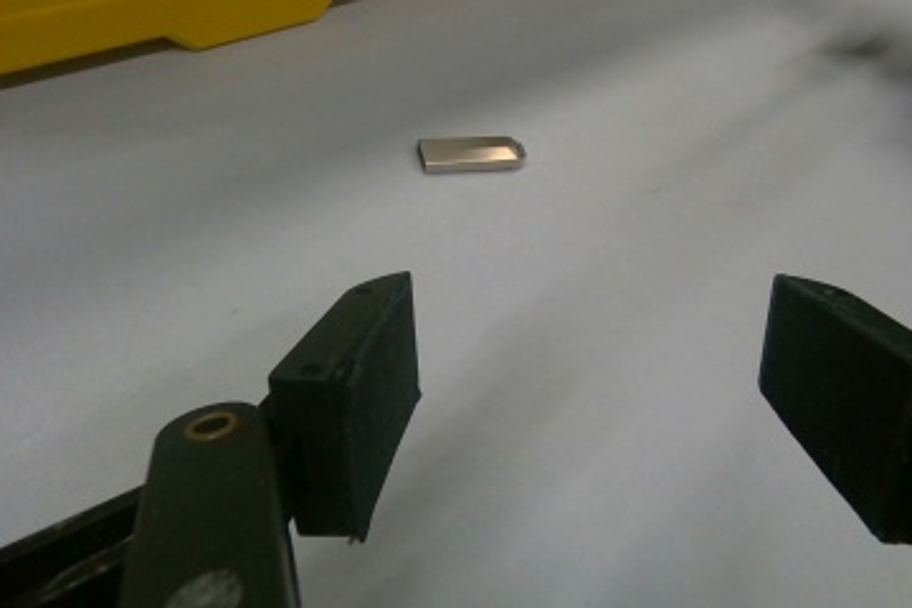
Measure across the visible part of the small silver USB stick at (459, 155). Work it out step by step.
Physical size ~ 3.8 cm
Endpoints: (419, 155), (525, 155)
Apparent size = 525 - 419 = 106 px
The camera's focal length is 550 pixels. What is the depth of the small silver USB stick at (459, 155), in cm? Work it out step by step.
Depth = focal length * physical size / apparent size = 550 * 3.8 / 106 = 19.7 cm
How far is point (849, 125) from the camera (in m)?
0.284
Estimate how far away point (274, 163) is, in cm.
16.9
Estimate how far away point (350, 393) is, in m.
0.069
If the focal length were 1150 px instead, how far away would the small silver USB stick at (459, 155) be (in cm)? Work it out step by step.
Depth = focal length * physical size / apparent size = 1150 * 3.8 / 106 = 41.2 cm
